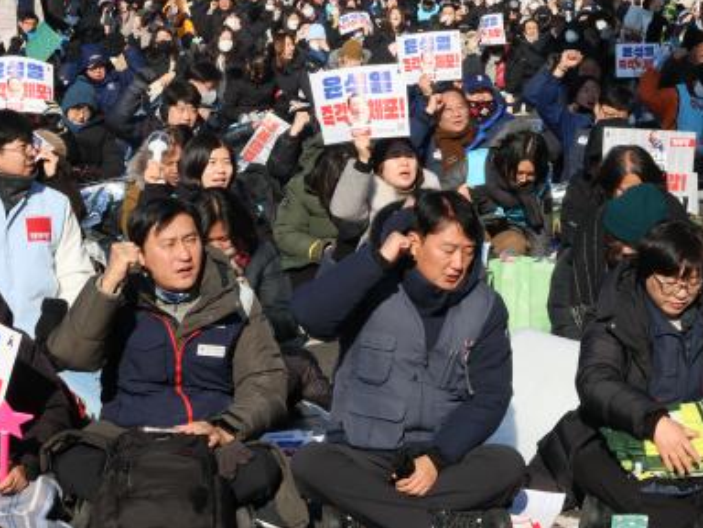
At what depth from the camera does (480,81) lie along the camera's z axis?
13.8 metres

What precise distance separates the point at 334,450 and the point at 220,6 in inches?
837

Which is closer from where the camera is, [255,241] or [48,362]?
[48,362]

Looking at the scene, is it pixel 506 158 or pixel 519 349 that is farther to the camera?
pixel 506 158

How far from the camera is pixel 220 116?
1578 centimetres

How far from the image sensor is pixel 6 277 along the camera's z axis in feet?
26.8

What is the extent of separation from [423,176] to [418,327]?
3.05 meters

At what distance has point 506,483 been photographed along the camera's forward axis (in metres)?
6.90

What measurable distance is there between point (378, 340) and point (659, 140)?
17.0 feet

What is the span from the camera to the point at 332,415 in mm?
7021

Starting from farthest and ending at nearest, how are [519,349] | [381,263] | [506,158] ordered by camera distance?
[506,158] > [519,349] > [381,263]

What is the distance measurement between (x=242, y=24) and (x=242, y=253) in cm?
1736

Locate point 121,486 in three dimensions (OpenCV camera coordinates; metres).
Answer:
(-0.74, 0.72, 6.57)

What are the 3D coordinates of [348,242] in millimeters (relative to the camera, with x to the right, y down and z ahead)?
(-13, -100, 9573)

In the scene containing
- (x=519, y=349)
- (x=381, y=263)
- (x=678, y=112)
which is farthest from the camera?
(x=678, y=112)

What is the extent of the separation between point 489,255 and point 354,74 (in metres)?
1.18

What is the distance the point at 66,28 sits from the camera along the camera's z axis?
27497mm

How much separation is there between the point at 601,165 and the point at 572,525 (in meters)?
2.52

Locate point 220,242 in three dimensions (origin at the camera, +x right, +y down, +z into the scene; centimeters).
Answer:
(-54, -9, 840)

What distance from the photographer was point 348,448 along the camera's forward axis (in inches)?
271

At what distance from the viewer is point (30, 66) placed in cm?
1297

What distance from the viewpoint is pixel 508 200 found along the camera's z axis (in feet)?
36.4

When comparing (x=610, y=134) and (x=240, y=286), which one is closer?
(x=240, y=286)
